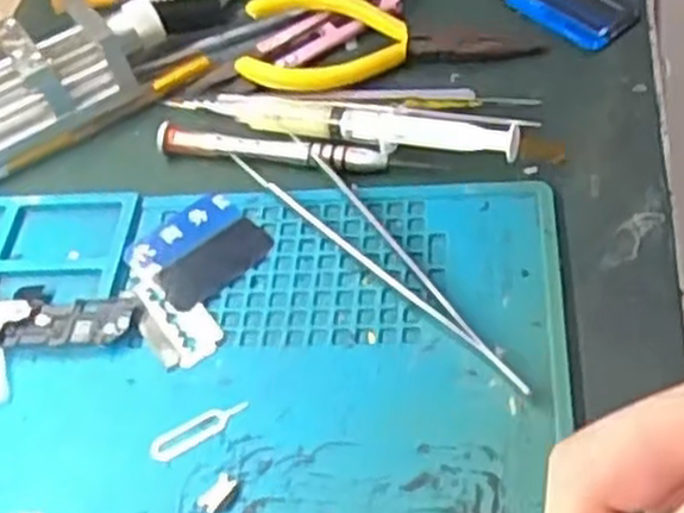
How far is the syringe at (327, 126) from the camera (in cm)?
37.6
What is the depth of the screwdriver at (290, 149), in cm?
37.0
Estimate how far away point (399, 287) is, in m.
0.330
